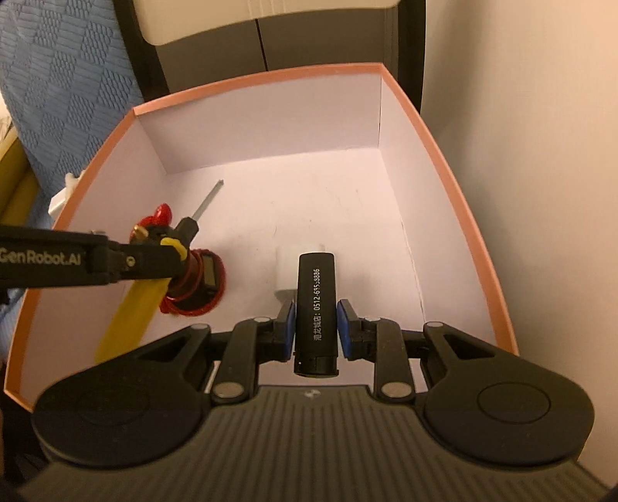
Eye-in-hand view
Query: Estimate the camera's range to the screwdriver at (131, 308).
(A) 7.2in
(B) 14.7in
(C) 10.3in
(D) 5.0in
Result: (D)
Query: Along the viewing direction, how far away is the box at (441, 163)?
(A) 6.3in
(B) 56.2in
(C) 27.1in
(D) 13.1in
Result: (A)
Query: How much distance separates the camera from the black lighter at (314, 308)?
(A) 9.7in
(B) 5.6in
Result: (B)
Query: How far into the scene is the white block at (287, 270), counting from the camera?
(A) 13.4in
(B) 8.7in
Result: (B)
